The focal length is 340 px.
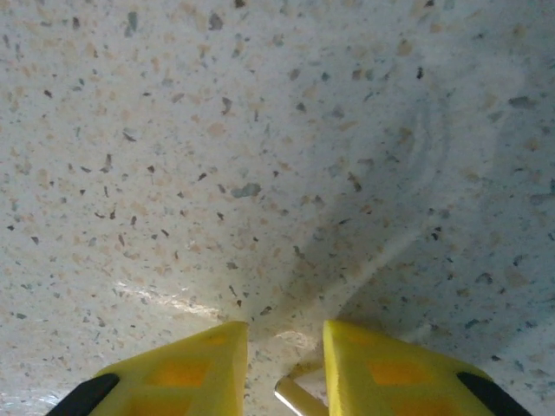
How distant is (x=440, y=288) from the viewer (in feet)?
0.270

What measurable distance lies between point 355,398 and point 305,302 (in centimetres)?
3.5

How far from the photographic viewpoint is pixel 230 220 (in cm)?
8.7

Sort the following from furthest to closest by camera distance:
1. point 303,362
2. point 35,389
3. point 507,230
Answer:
point 35,389 > point 303,362 > point 507,230

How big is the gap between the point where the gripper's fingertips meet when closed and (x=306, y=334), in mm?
6

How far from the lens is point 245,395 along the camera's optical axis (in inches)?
4.09

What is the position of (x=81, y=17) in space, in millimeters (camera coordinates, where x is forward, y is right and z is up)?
(79, -47, 46)

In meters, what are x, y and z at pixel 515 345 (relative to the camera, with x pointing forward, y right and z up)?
(0.083, 0.058, -0.033)

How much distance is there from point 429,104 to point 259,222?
1.85 inches

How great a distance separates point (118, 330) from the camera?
0.348ft

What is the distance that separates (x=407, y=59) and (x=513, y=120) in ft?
0.083

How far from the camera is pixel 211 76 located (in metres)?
0.078

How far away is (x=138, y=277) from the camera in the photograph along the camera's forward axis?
98 mm

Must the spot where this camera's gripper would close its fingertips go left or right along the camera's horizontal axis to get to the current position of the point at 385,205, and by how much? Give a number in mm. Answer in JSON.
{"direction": "right", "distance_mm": 23}

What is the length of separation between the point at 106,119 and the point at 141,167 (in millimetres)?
15

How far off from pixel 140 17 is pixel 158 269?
64 mm

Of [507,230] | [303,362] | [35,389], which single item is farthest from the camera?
[35,389]

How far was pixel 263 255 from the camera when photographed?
3.49 inches

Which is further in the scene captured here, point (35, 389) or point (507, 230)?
point (35, 389)

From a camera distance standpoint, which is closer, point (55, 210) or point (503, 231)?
point (503, 231)

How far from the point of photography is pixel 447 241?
79mm

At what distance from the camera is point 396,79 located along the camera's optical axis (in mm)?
71

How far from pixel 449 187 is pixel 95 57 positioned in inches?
3.49

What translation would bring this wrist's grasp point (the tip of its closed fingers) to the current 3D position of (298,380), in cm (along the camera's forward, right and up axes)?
(0.6, 0.4, -1.5)

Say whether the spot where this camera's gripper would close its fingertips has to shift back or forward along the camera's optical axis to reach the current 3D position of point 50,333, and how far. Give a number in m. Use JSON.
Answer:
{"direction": "forward", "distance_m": 0.019}

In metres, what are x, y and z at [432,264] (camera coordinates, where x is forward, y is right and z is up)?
(0.081, 0.037, -0.013)

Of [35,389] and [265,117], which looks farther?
[35,389]
